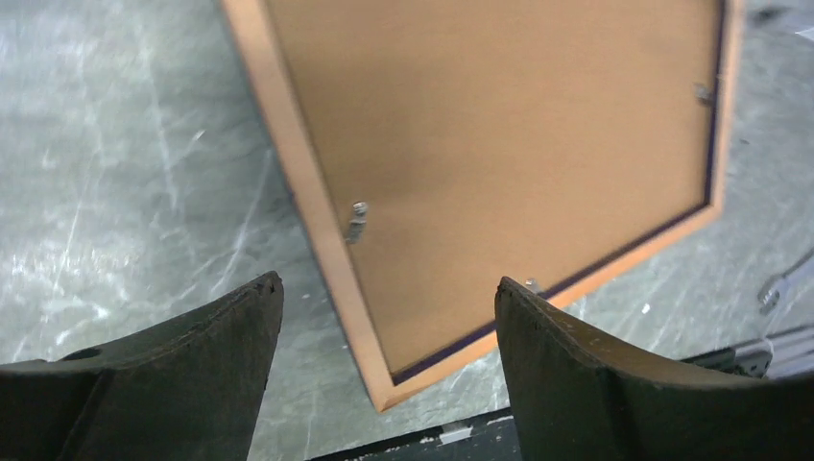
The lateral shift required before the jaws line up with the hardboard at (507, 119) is 6.4 centimetres right.
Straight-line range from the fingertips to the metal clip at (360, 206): 7.8 centimetres.
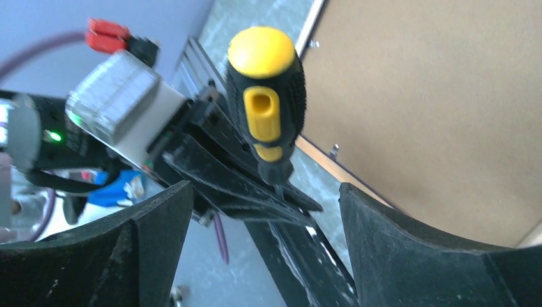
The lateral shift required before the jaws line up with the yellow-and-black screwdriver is 0.3 centimetres right.
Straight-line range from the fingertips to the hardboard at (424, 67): 22.2 centimetres.
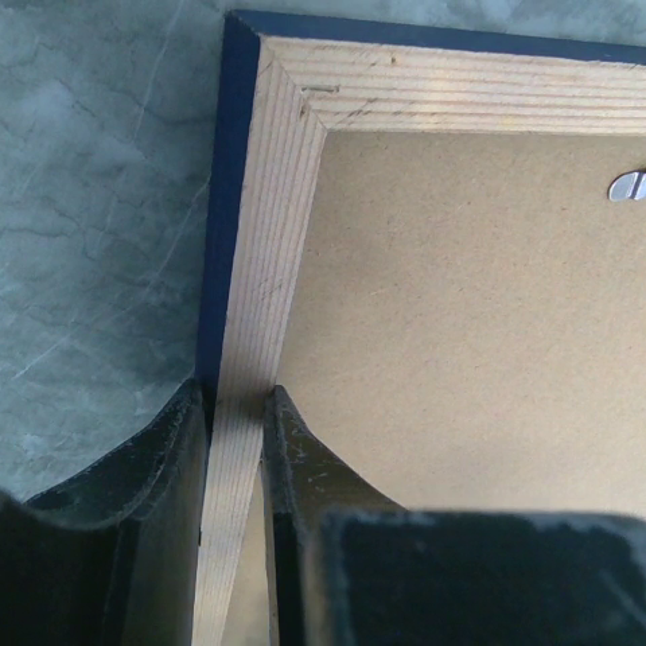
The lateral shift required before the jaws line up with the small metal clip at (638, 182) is 10.5 centimetres right.
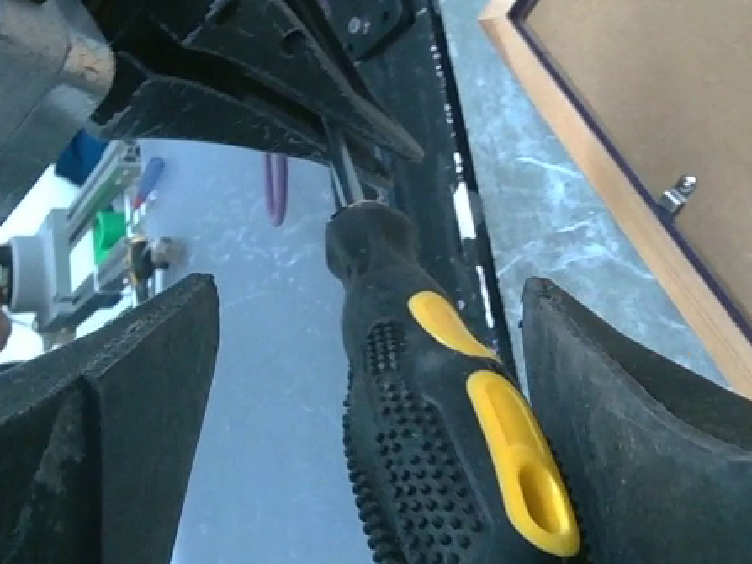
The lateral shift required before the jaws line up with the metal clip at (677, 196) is 11.1 centimetres right.
